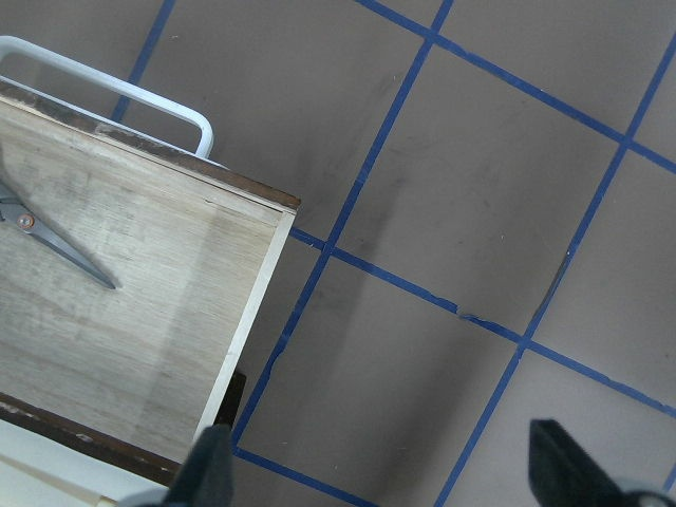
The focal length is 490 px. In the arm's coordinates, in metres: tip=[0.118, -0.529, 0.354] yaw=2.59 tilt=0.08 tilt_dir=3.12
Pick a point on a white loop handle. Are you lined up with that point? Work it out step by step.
White loop handle: at (11, 44)
Going straight down, the gripper lands at: (329, 291)
Error right in the image ≈ -0.225 m
Error up in the image ≈ 0.200 m
Image right, in the arm's axes = (cos(yaw), sin(yaw)) = (cos(2.59), sin(2.59)) = (-0.852, 0.524)
Image up, in the arm's axes = (-sin(yaw), cos(yaw)) = (-0.524, -0.852)
Move = error right · image right + error up · image up = -0.225 · (-0.852, 0.524) + 0.200 · (-0.524, -0.852) = (0.087, -0.288) m
Goal = tip + move = (0.118, -0.529) + (0.087, -0.288) = (0.205, -0.817) m
Length of the move = √(0.087² + (-0.288)²) = 0.301 m
Lined up (within 0.02 m)? 0.301 ≥ 0.02, so no
